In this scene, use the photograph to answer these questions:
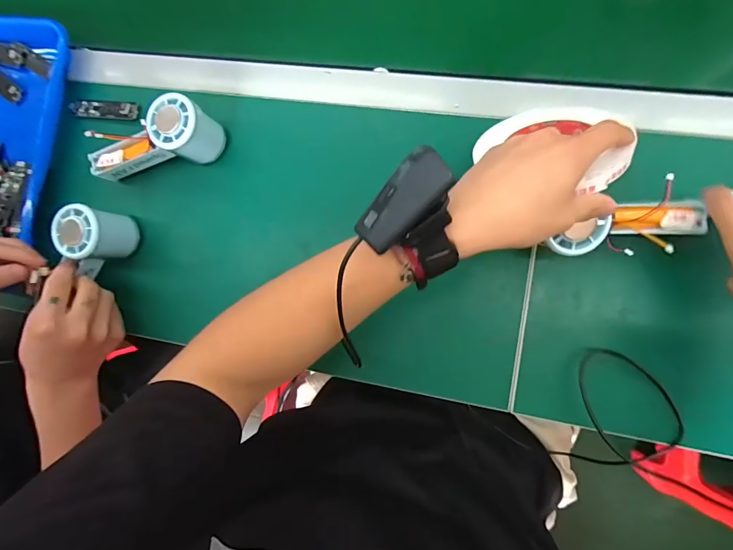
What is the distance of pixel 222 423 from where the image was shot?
26.0 centimetres

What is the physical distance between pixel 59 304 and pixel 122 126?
23.6cm

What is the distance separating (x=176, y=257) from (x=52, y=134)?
0.224m

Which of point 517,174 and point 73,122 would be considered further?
point 73,122

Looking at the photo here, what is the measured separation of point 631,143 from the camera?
0.935ft

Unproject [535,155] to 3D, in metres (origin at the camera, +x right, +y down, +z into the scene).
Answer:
(0.120, -0.085, 0.259)

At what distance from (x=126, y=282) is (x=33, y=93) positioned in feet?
0.958

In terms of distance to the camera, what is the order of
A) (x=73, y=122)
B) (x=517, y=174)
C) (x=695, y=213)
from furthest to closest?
(x=73, y=122), (x=695, y=213), (x=517, y=174)

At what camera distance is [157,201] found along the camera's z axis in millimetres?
444

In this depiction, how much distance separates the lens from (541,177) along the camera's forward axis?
25.5 centimetres

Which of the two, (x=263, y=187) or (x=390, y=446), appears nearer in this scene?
(x=390, y=446)

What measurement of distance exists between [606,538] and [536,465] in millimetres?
1009

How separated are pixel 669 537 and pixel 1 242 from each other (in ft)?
5.464

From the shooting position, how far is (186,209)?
0.444 m

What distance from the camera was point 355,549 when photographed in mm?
223

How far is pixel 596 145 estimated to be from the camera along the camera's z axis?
255mm

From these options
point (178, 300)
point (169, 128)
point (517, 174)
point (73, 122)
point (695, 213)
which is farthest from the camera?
point (73, 122)

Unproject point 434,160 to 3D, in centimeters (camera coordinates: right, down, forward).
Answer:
(4.2, -7.1, 22.6)

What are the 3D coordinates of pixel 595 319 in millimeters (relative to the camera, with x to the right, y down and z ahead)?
(233, 45, 370)

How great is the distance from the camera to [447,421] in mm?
418

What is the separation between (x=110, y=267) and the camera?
423mm

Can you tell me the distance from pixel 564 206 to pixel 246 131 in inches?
13.81

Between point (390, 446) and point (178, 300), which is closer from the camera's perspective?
point (390, 446)
